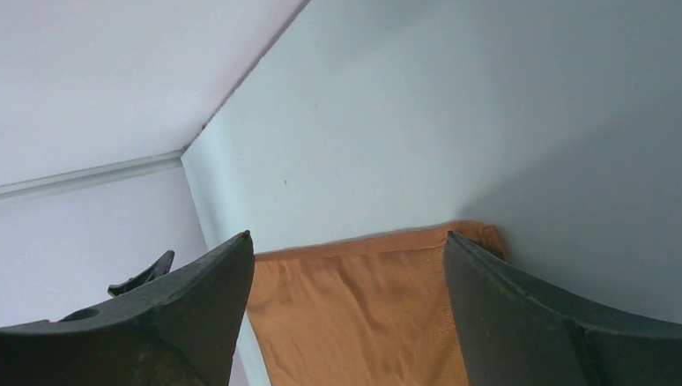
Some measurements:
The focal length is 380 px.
The distance between the lens and the surface at (x=137, y=44) is 22.5 cm.
The distance between the camera and the surface at (x=343, y=59) comes out to 18.1 cm.
When the surface at (x=563, y=137) and the surface at (x=425, y=28) are compared by camera distance, the farther is the surface at (x=425, y=28).
Between the surface at (x=182, y=245) and the surface at (x=477, y=310), the lens is nearest to the surface at (x=477, y=310).
The surface at (x=107, y=222) lies at roughly 73.2 cm from the camera.
